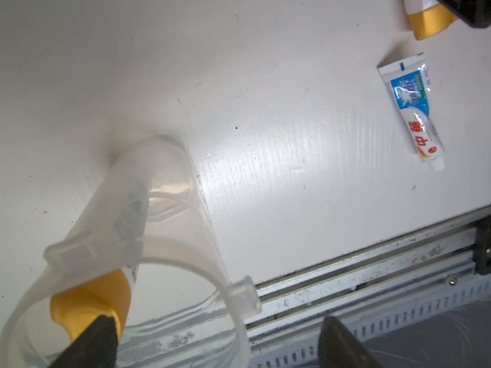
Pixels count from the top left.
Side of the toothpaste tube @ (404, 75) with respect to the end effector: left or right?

right

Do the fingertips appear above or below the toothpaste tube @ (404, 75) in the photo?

below

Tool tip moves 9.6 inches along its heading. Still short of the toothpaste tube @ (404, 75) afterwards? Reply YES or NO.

NO

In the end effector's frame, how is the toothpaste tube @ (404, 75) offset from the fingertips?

5.6 inches to the right, 2.4 inches up, 6.0 inches forward

